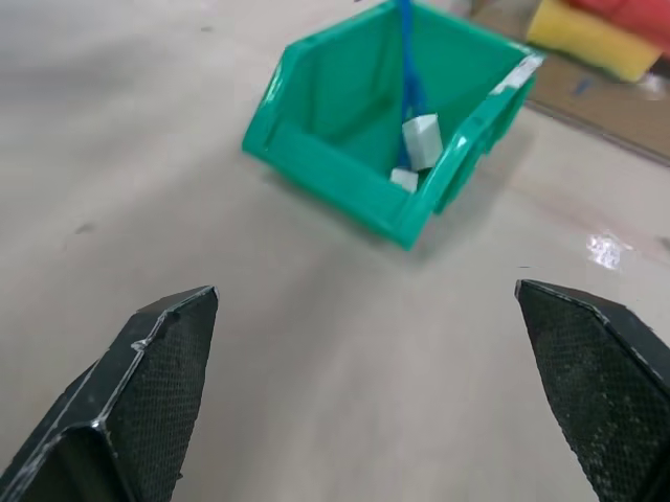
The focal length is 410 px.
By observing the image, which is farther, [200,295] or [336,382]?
[336,382]

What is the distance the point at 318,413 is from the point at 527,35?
1.177 feet

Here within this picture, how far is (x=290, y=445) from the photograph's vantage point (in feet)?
0.553

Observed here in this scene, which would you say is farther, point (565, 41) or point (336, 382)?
point (565, 41)

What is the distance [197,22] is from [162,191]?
235 millimetres

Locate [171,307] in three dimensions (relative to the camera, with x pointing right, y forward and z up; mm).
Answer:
(-30, 78, -11)

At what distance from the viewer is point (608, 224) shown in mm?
292

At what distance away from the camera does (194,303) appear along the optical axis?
86 millimetres

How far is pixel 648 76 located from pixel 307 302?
340 mm

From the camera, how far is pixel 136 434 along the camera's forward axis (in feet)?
0.203

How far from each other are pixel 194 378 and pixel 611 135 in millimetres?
417

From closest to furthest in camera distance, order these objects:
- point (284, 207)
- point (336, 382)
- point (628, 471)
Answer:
point (628, 471) < point (336, 382) < point (284, 207)

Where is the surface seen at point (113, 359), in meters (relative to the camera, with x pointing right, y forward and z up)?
(-0.034, 0.065, -0.017)

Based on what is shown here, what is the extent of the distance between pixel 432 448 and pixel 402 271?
0.313ft

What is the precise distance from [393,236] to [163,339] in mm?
165

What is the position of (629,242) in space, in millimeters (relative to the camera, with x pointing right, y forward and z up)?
(207, 283, 6)

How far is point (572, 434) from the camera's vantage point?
0.260ft

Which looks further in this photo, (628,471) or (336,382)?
(336,382)

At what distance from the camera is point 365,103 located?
0.989 ft

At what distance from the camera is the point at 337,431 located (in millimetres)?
176

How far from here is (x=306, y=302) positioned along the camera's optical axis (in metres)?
0.214

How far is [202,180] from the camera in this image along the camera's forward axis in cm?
25.9

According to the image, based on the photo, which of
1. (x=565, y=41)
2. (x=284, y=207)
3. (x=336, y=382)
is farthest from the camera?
(x=565, y=41)
